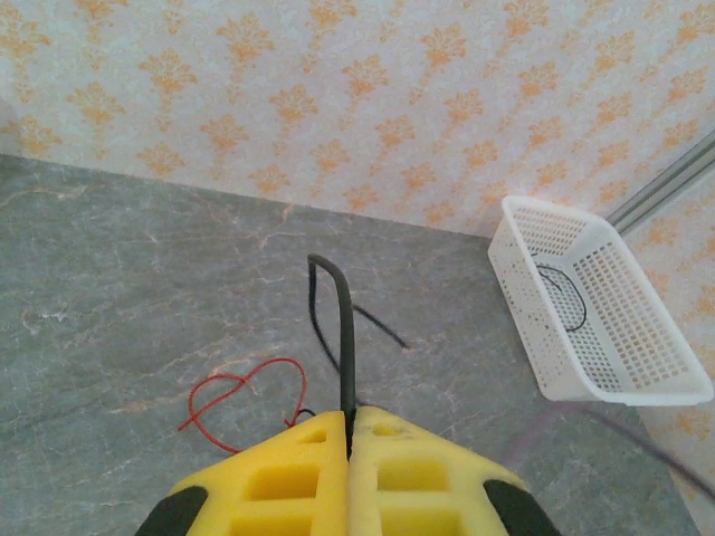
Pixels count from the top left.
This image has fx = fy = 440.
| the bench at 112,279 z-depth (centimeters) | 49 |
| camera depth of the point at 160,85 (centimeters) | 49 |
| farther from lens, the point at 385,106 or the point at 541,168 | point at 541,168 |
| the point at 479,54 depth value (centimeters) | 52 |
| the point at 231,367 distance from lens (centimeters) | 48 |
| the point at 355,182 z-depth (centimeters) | 65 |
